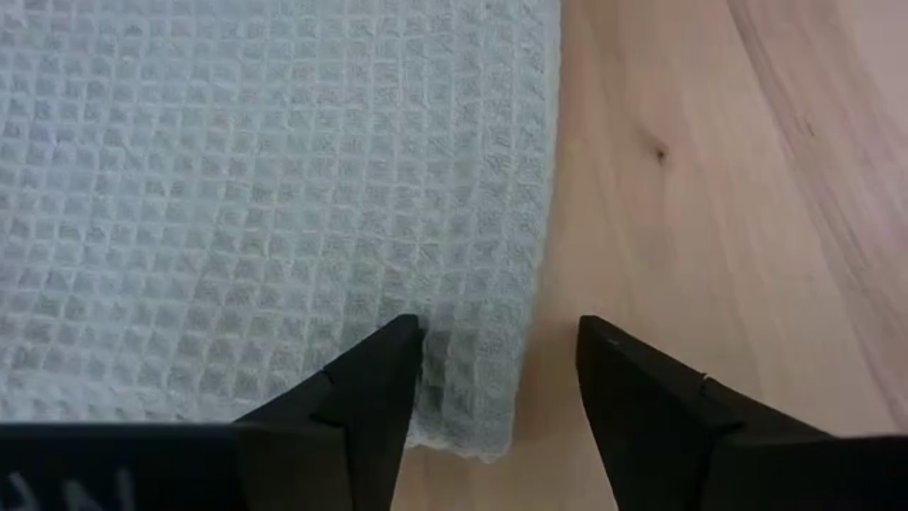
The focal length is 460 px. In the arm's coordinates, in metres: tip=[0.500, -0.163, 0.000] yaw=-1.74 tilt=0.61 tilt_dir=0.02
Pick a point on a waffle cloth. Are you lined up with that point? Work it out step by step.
Waffle cloth: pixel (275, 155)
Spot straight below the gripper: (500, 340)
Gap right in the image ≈ -0.058 m
Gap up in the image ≈ 0.049 m
Image right, in the arm's axes = (cos(yaw), sin(yaw)) = (cos(-1.74), sin(-1.74)) = (-0.168, -0.986)
Image up, in the arm's axes = (-sin(yaw), cos(yaw)) = (0.986, -0.168)
Move = gap right * image right + gap up * image up = -0.058 * (-0.168, -0.986) + 0.049 * (0.986, -0.168) = (0.058, 0.049) m
Target = tip + move = (0.500, -0.163) + (0.058, 0.049) = (0.558, -0.114) m
Distance to move = sqrt(0.058^2 + 0.049^2) = 0.076 m
Lined up (within 0.02 m)? 0.076 >= 0.02, so no
